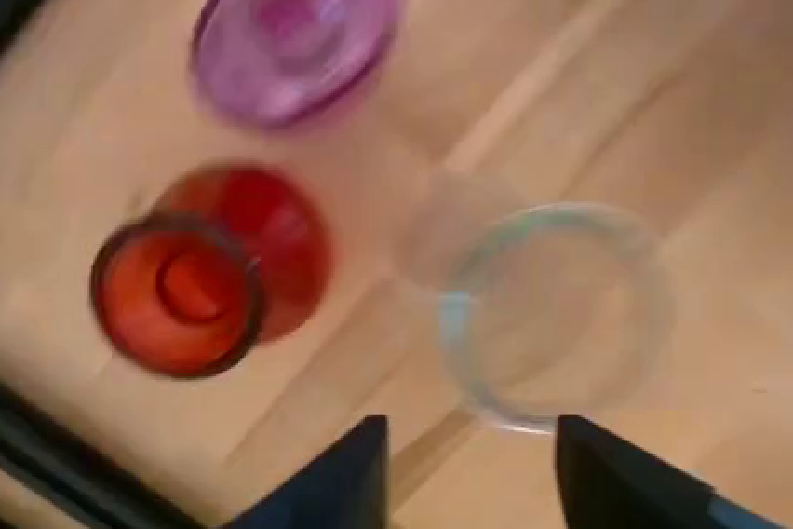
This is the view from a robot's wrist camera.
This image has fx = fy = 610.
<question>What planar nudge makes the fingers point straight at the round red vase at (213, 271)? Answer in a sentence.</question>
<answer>You point straight at the round red vase at (213, 271) after moving 6.2 cm left and 1.8 cm up.</answer>
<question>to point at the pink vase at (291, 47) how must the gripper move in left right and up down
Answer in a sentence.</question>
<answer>To aim the arm at the pink vase at (291, 47), jog it 4.3 cm left and 7.2 cm up.</answer>
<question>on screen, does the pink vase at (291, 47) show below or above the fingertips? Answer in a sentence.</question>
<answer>The pink vase at (291, 47) appears above the fingertips in the shot.</answer>
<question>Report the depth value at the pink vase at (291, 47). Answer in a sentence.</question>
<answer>The pink vase at (291, 47) lies at roughly 15.7 cm from the camera.</answer>
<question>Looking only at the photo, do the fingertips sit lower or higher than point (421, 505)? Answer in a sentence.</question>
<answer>The fingertips are higher in the photo.</answer>
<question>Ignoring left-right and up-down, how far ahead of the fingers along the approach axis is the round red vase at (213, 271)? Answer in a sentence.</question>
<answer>In the gripper's forward direction, the gap from the tips to the round red vase at (213, 271) measures 5.4 cm.</answer>
